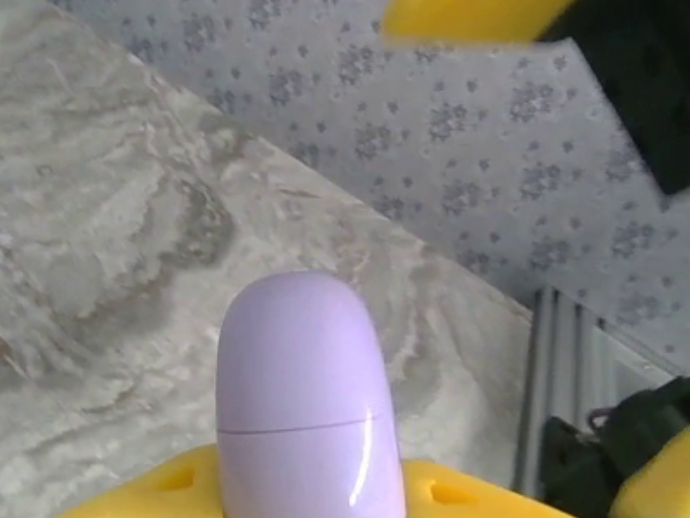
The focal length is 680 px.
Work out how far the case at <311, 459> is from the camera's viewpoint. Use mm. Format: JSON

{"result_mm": 68}

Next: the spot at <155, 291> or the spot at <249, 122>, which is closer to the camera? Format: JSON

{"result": "spot at <155, 291>"}

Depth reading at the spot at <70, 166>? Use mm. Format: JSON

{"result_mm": 545}

